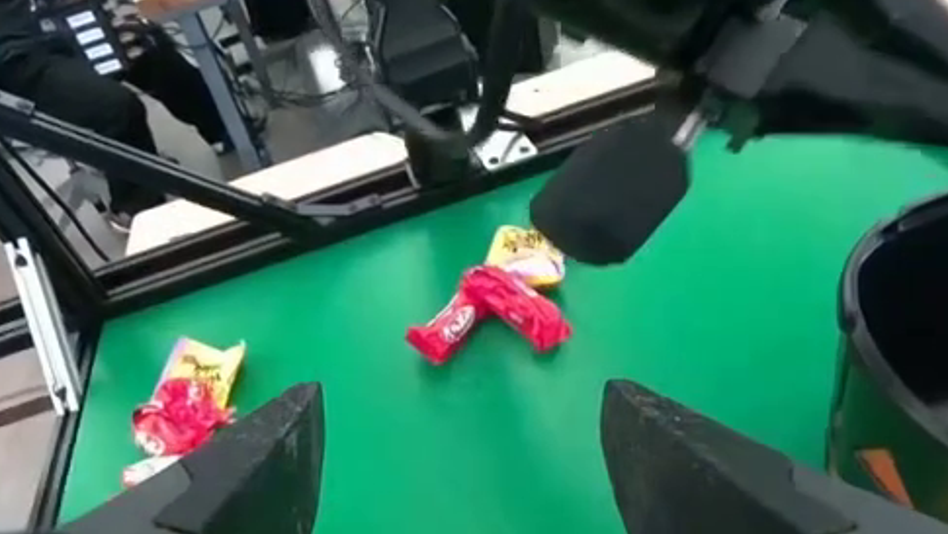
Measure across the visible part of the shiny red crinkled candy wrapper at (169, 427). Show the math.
True size ≈ 5.9 cm
Opposite edges: (145, 452), (207, 390)
Size in the image = sqrt((207 - 145)^2 + (452 - 390)^2) = 88 px
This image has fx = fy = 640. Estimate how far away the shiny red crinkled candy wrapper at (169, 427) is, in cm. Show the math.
Depth = focal length * true size / size in the image = 640 * 5.9 / 88 = 42.9 cm
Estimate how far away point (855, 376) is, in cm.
23.6
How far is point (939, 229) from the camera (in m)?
0.273
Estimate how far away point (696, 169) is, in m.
0.539
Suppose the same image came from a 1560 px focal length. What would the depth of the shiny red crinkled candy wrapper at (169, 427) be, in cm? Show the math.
Depth = focal length * true size / size in the image = 1560 * 5.9 / 88 = 104.6 cm
